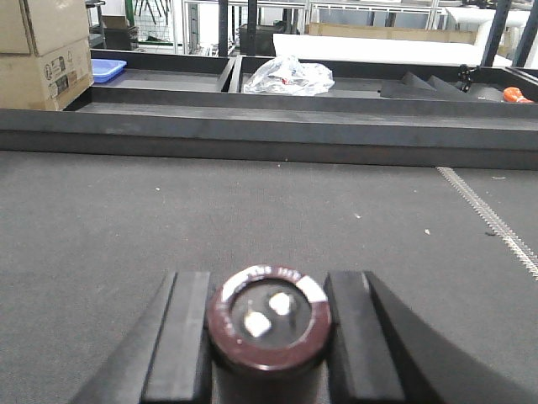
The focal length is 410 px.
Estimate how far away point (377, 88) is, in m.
1.52
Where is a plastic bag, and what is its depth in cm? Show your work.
Pixel: (281, 76)
Opposite edges: (254, 73), (331, 76)
Span in pixels = sqrt((331 - 254)**2 + (76 - 73)**2) = 77 px
True span ~ 26.5 cm
Distance from the camera = focal length * true span / span in pixels = 410 * 26.5 / 77 = 141.1 cm
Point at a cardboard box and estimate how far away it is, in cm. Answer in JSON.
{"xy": [318, 29], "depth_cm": 311.9}
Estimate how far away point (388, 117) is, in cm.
97.8
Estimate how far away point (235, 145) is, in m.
0.75
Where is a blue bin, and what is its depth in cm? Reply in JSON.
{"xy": [105, 69], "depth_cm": 154.7}
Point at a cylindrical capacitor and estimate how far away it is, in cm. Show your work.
Pixel: (270, 313)
Opposite edges: (209, 334), (329, 334)
Span in pixels = 329 - 209 = 120 px
True span ~ 2.7 cm
Distance from the camera = focal length * true span / span in pixels = 410 * 2.7 / 120 = 9.2 cm
